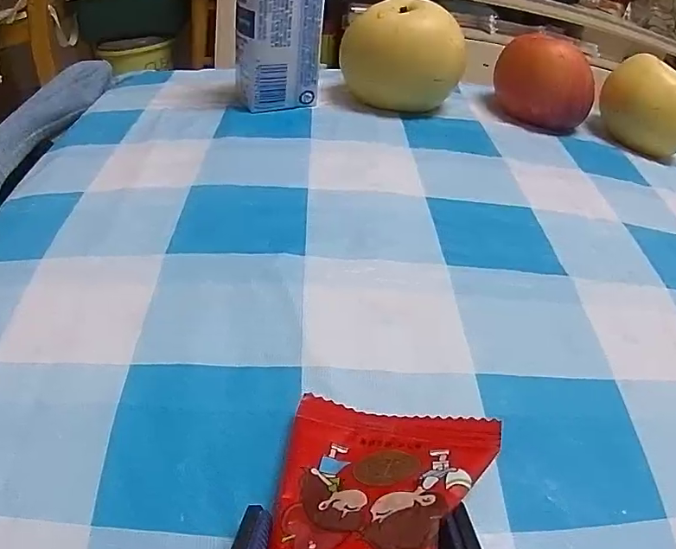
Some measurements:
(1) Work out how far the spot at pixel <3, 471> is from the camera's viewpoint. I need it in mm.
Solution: 124
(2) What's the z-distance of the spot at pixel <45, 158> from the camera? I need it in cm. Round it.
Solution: 28
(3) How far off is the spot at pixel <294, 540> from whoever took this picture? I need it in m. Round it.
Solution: 0.10
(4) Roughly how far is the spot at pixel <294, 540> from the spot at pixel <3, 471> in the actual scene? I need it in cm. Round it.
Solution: 9
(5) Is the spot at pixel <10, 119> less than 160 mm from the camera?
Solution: no
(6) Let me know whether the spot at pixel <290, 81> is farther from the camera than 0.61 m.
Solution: no
